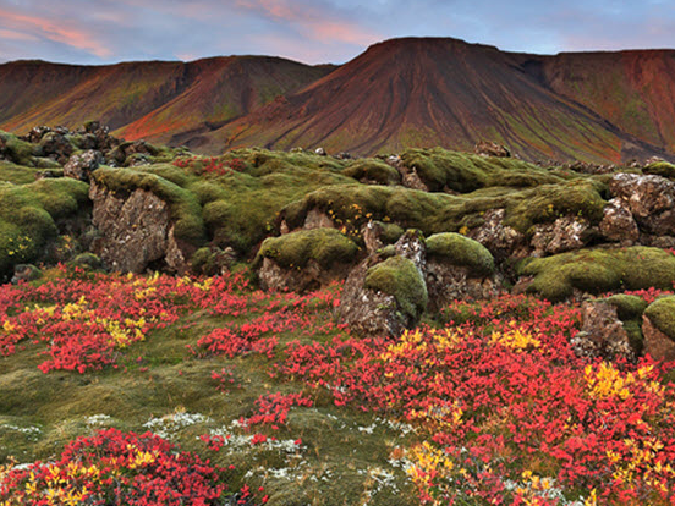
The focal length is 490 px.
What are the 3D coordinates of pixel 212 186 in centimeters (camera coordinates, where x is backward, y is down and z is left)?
(-4449, -625, 1147)

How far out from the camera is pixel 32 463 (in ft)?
44.2

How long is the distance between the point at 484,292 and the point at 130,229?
93.5 ft

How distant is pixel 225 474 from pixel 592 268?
70.2 ft

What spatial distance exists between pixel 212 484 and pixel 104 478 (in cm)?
267

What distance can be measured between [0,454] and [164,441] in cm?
442

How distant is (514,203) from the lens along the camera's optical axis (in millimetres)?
35097

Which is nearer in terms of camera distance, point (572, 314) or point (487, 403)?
point (487, 403)

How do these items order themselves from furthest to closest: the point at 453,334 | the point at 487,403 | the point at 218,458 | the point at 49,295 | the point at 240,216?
1. the point at 240,216
2. the point at 49,295
3. the point at 453,334
4. the point at 487,403
5. the point at 218,458

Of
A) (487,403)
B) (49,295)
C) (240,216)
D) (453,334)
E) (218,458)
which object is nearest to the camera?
(218,458)

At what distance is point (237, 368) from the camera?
67.1 ft

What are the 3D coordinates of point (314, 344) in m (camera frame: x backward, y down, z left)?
(-21.68, 3.91, 0.97)

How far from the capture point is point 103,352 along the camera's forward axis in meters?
21.5

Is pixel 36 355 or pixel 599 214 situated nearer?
pixel 36 355

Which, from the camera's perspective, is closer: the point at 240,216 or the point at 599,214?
the point at 599,214

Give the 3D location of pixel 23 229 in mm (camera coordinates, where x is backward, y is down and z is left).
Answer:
(-38130, -1986, 24471)

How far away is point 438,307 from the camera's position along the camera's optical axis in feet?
87.6

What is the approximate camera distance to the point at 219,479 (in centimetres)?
1319

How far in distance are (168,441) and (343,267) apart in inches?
727

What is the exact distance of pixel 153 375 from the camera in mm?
19757

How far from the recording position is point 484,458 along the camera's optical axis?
13.8 m

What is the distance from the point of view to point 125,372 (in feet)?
67.2

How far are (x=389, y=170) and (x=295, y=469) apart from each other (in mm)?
36807
